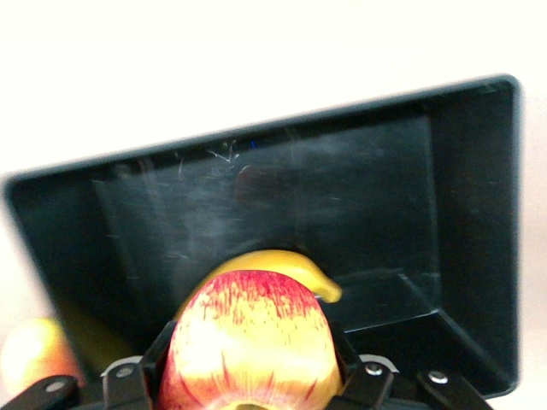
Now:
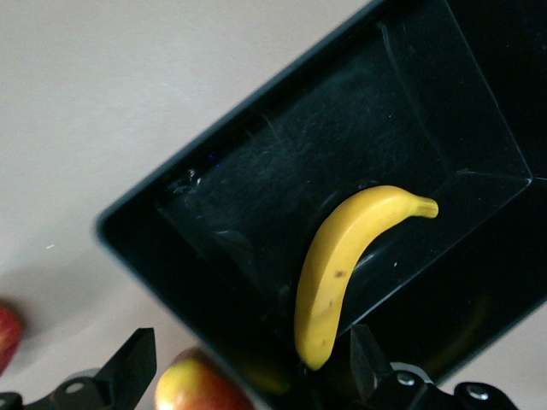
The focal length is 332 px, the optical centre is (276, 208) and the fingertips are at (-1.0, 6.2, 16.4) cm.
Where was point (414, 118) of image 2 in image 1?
[356, 210]
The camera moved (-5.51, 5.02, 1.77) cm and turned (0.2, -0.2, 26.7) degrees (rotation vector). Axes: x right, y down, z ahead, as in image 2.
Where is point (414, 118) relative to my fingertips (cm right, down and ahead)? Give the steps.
In image 1: (356, 210)
Lens distortion: small
Corrected for the turn = (356, 210) rotated by (-0.2, 0.2, -26.7) degrees = (350, 175)
Disparity in x = 350 - 414 = -64 px
Pixels from centre = 350 - 276 = 74 px
Depth = (focal length * move right - pixels from centre * move ahead) / disparity = (332 * (-5.51) - 74 * 1.77) / (-64) = (-1829.32 - 130.98) / (-64) = -1960.3 / (-64) = 30.6 cm
Right of the camera ~ 12.9 cm
Down from the camera ~ -8.4 cm
From the fingertips = (right, down, depth) - fingertips = (12.9, -8.4, 30.6) - (-1.0, 6.2, 16.4) = (13.9, -14.6, 14.2) cm
Between the fingers? no
